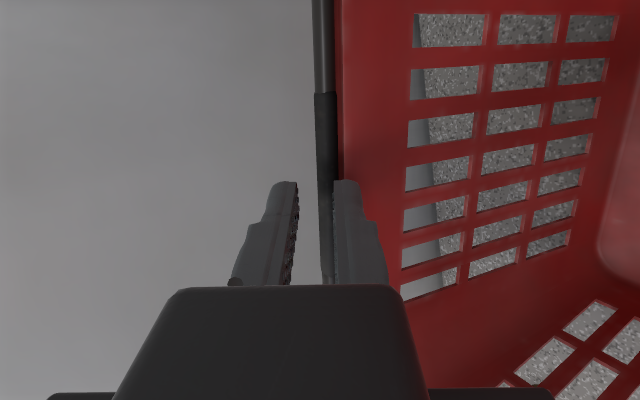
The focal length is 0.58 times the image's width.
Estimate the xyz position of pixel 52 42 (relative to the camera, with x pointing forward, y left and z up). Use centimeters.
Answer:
(24.8, 17.6, 10.4)

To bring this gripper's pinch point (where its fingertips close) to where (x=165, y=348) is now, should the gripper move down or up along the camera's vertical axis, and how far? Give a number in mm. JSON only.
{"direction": "down", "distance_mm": 17}

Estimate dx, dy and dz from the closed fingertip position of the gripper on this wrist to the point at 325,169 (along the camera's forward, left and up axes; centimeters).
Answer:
(1.1, -0.4, 1.4)

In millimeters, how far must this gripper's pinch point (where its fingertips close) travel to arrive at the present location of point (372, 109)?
50

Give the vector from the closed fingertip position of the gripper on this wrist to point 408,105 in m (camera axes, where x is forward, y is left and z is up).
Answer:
(0.016, -0.045, 0.045)

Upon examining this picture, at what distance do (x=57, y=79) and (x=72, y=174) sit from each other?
6.3 cm

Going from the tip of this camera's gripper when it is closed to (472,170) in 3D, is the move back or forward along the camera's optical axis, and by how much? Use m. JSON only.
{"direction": "forward", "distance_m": 0.049}

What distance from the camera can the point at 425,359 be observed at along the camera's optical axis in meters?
0.242

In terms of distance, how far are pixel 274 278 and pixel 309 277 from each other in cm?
26.9

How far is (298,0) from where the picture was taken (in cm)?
33.6

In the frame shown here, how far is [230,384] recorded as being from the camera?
37 mm

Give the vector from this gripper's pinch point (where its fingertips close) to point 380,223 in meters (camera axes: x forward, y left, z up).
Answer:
(0.032, -0.034, -0.013)

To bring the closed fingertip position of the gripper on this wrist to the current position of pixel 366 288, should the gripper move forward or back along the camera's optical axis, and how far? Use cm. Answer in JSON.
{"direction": "back", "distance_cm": 12.0}

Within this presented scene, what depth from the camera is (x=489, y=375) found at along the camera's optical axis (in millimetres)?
234

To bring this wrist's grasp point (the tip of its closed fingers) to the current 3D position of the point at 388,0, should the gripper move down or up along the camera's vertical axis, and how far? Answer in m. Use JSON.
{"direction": "up", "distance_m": 0.085}

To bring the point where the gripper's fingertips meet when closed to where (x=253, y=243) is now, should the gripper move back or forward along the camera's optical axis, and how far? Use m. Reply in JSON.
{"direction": "back", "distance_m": 0.049}

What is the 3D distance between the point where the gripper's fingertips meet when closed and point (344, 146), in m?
0.029

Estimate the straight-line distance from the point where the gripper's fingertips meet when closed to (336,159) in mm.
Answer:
24

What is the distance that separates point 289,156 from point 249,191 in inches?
1.95

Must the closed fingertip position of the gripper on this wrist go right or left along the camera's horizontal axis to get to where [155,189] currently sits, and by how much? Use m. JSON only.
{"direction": "left", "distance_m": 0.124}
